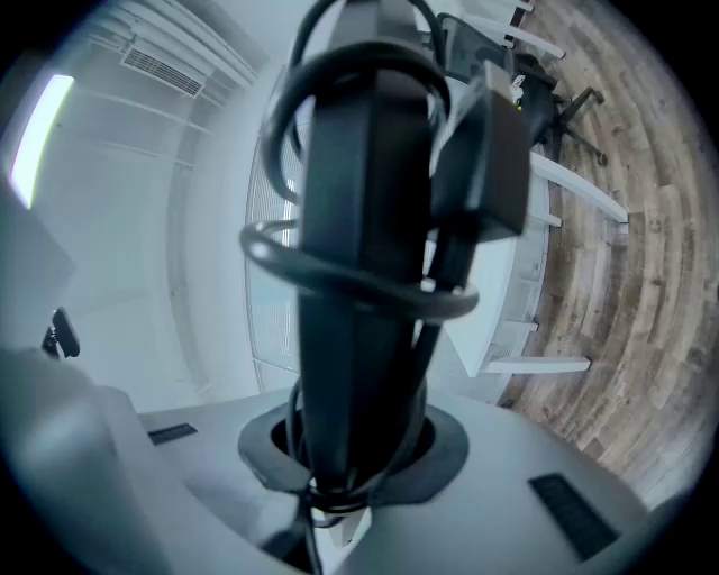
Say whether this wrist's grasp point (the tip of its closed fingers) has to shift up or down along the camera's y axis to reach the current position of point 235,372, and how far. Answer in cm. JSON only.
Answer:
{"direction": "down", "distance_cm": 86.9}

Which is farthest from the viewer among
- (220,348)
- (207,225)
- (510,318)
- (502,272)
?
(220,348)

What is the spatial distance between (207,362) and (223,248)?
1.51 meters

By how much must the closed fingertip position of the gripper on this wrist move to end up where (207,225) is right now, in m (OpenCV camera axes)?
(-1.507, -0.688, 1.189)

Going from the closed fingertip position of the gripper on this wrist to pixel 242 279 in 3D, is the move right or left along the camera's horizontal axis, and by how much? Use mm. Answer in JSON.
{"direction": "left", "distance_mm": 1005}

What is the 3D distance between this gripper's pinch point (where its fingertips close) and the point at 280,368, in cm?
160.7

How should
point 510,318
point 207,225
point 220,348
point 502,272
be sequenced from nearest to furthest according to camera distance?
point 502,272
point 510,318
point 207,225
point 220,348

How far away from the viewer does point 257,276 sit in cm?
127.5

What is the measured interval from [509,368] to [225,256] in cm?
203.3

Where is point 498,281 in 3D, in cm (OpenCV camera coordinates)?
(38.4, -2.1, 39.3)

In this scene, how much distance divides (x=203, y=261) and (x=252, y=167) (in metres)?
1.04

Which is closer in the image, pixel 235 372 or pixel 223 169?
pixel 223 169

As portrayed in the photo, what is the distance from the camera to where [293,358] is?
132.4 cm

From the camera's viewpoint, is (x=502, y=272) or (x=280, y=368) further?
(x=280, y=368)

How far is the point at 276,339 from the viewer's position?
1332 millimetres

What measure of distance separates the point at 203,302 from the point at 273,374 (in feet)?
3.58

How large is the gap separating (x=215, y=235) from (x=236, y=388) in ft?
5.60

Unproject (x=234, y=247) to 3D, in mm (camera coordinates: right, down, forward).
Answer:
(-1090, -360, 1263)

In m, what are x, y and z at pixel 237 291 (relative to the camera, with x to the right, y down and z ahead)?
(-1.085, 0.023, 1.325)

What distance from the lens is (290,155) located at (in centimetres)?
104.3

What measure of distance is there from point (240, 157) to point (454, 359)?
2.39m

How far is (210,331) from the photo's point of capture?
150.1cm

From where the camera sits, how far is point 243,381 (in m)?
1.51

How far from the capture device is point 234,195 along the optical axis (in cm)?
118.0

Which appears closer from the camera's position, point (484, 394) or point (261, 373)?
point (484, 394)

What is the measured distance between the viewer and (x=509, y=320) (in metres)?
0.86

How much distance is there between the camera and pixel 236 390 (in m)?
1.58
